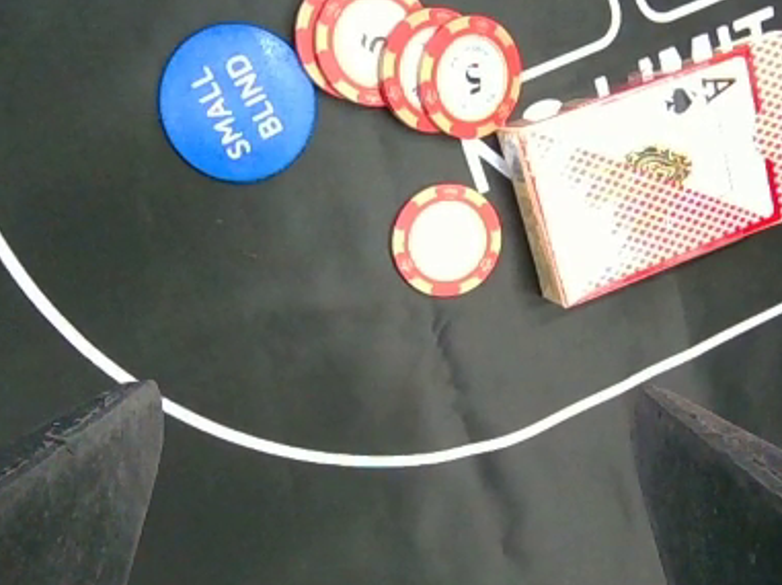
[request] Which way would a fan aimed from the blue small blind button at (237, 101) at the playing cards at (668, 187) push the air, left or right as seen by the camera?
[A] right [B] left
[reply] A
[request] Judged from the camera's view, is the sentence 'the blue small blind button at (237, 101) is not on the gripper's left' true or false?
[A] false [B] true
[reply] A
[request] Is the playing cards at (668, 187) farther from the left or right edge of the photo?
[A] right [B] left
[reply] B
